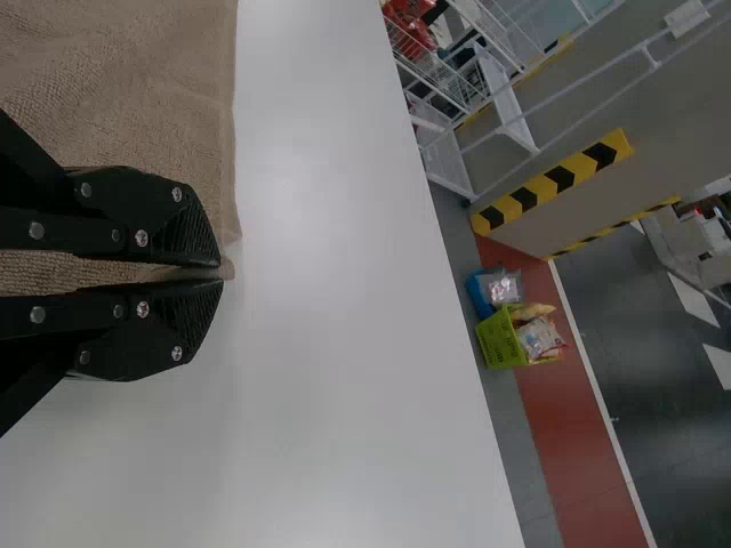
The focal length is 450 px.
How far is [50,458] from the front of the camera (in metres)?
0.169

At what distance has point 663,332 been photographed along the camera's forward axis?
4.241 meters

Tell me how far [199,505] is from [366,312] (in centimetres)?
16.5

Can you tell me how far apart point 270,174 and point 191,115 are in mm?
64

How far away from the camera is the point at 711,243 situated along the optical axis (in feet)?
18.729

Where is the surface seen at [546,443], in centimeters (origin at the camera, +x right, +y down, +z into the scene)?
(78.0, 76.7, 198.5)

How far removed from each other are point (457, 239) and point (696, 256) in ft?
17.482

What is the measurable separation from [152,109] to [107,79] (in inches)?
1.02

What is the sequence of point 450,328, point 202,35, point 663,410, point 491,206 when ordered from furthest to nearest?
1. point 663,410
2. point 491,206
3. point 450,328
4. point 202,35

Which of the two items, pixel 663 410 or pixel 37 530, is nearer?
pixel 37 530

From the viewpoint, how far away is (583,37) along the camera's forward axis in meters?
2.077

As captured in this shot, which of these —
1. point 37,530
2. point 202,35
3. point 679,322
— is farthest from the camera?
point 679,322

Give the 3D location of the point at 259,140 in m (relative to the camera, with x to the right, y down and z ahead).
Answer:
(-0.081, -0.095, 0.327)

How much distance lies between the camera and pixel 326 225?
0.336m

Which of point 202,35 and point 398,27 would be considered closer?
point 202,35

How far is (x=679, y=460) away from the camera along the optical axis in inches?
121.41

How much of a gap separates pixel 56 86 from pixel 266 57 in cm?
19.2

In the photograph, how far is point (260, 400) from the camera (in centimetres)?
23.9

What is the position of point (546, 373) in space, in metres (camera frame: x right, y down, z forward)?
(0.888, 0.520, 2.266)

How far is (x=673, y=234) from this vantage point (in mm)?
5834

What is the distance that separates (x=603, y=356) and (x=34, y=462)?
3.231 m

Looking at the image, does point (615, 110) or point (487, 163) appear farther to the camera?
point (487, 163)

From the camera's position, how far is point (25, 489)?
161mm
